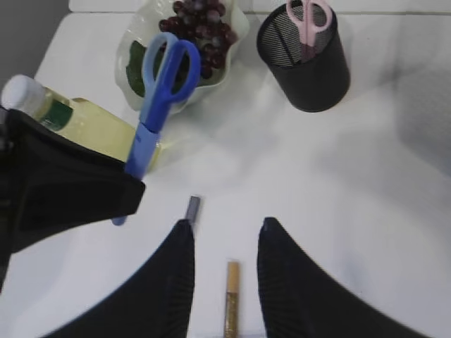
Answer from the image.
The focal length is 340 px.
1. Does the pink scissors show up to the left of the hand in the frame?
No
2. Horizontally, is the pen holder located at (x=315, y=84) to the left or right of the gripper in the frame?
Right
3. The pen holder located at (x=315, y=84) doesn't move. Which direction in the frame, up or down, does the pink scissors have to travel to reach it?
Down
